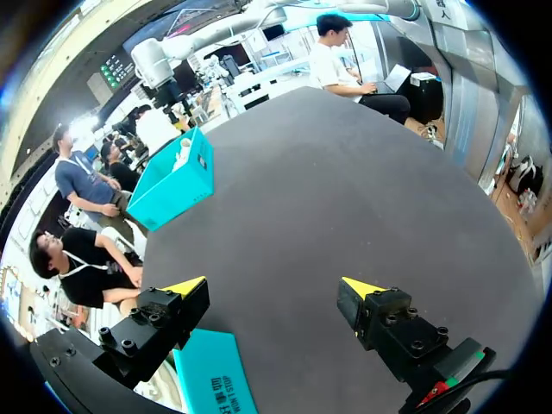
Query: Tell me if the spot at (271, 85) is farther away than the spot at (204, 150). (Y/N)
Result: Y
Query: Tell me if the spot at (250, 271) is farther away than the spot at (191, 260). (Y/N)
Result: N
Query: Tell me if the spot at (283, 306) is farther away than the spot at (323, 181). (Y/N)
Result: N
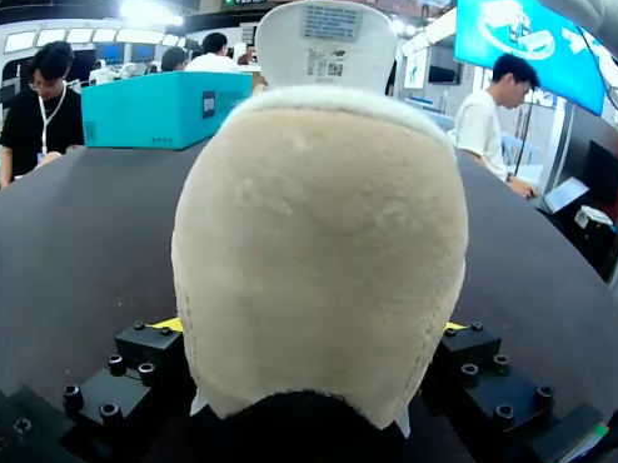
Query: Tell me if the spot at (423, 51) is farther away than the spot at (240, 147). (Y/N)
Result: Y
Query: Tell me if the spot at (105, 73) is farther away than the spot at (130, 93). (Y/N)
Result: Y
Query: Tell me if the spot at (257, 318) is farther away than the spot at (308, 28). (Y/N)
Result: N
